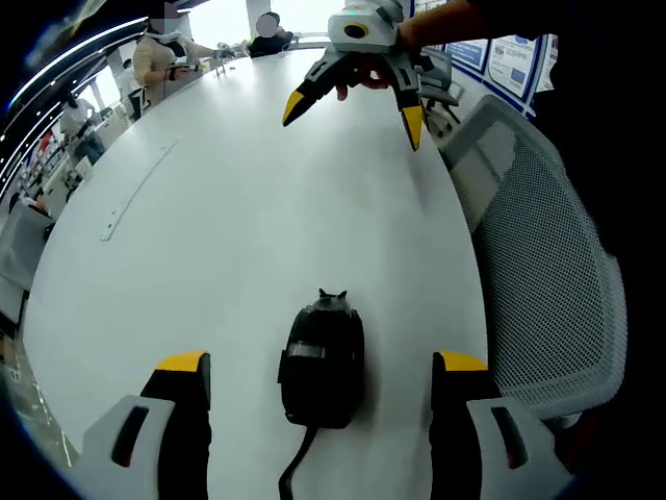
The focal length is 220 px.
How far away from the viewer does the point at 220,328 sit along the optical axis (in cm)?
19.3

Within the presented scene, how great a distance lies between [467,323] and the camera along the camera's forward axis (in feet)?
0.64

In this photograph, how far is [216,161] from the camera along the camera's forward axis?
12.96 inches

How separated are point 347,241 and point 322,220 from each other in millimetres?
41

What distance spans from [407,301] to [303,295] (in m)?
0.10

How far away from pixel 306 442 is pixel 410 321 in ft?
0.49

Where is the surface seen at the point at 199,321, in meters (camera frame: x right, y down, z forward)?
(-0.136, 0.068, 0.196)

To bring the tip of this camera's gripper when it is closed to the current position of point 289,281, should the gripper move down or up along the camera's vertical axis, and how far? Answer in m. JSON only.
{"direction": "up", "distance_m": 0.033}

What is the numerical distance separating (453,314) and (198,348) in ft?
0.87

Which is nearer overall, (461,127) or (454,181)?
(461,127)

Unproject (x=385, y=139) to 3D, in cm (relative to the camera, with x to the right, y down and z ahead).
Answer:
(10.4, -21.5, 35.5)

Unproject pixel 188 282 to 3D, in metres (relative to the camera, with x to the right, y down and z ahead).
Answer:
(-0.161, 0.031, 0.217)

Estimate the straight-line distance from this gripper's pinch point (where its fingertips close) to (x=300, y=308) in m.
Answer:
0.10

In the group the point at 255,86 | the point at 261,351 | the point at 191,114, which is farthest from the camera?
the point at 255,86

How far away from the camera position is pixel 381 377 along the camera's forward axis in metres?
0.17

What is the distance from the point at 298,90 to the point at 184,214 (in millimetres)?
232

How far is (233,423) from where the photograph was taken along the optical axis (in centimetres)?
14.6

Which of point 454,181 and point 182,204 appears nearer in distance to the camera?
point 182,204

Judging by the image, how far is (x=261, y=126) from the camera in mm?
388

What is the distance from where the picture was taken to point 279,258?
23.3 cm

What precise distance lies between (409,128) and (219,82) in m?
1.03

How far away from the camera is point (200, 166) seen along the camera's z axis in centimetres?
32.7

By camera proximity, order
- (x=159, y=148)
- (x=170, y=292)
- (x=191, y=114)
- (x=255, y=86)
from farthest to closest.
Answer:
(x=255, y=86)
(x=191, y=114)
(x=159, y=148)
(x=170, y=292)

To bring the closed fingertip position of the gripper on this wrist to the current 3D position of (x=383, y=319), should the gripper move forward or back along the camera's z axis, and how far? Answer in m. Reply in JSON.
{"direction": "forward", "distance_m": 0.085}

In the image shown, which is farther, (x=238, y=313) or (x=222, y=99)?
(x=222, y=99)

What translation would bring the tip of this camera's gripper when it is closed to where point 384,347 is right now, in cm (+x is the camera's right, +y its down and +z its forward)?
(4.8, 2.6, 7.2)

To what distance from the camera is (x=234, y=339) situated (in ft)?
0.62
